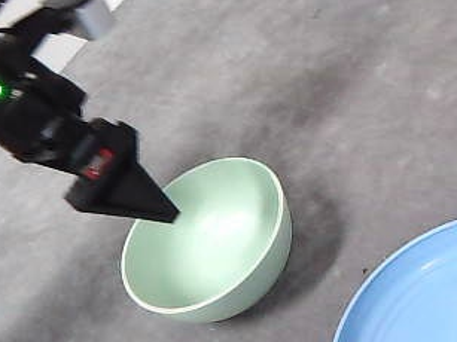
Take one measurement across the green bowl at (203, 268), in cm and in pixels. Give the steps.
Real size ≈ 13.1 cm
Edge pixels: (153, 311), (274, 174)
Size in the image = sqrt((274 - 153)^2 + (311 - 174)^2) = 183 px
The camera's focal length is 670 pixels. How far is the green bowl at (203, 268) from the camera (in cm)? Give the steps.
Depth = focal length * real size / size in the image = 670 * 13.1 / 183 = 48.0 cm
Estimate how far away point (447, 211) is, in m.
0.465
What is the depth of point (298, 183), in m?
0.543
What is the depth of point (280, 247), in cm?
45.9
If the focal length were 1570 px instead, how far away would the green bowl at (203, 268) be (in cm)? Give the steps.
Depth = focal length * real size / size in the image = 1570 * 13.1 / 183 = 112.4 cm
